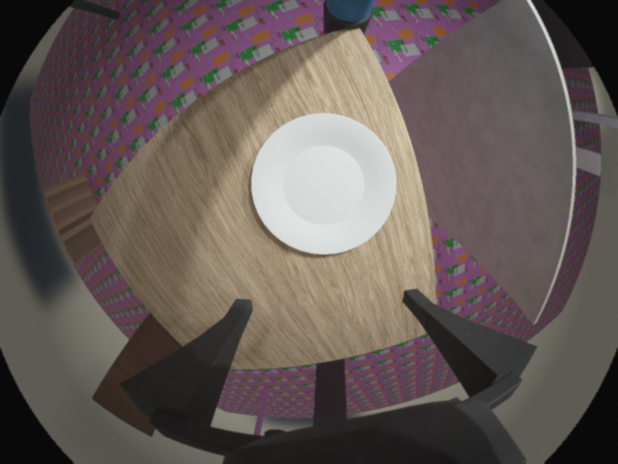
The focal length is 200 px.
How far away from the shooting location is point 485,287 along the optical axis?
144.6cm

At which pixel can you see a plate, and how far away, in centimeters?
(323, 184), 36.4 centimeters

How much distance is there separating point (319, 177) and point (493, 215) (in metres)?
0.619

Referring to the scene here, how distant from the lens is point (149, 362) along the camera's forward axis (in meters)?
1.461

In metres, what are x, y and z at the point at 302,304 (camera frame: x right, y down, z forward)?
(-0.016, 0.184, 0.496)

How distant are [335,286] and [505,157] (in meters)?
0.589

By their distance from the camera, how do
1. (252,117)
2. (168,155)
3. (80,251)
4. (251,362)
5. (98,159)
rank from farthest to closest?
(98,159) → (80,251) → (251,362) → (168,155) → (252,117)

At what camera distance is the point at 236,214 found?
1.321ft

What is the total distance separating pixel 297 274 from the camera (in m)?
0.455

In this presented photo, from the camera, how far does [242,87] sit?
29.6cm

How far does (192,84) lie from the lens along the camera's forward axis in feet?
3.023

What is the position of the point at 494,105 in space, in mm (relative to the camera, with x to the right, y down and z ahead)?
(479, -324, 298)

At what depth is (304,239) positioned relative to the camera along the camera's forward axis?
40.0 cm

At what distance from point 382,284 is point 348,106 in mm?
389

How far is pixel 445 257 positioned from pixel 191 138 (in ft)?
5.483

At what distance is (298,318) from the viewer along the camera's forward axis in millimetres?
519

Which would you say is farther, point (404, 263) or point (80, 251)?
point (80, 251)

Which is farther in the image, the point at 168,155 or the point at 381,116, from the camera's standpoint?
the point at 168,155
